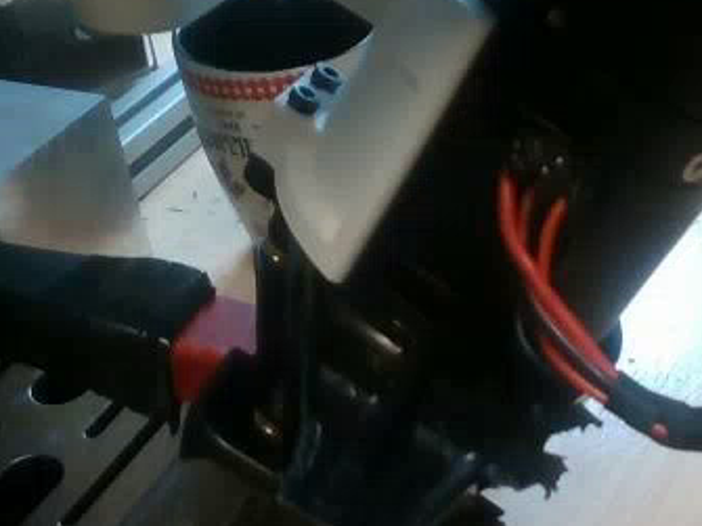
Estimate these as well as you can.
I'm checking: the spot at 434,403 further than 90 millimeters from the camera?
Yes

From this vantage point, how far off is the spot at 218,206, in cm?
I'd estimate 59 centimeters.

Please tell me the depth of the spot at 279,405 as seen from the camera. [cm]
Close to 23 centimeters.

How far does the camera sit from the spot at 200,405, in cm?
About 24 centimeters.

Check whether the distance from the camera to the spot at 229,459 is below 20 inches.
Yes

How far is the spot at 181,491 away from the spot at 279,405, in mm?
It's about 137 millimeters.

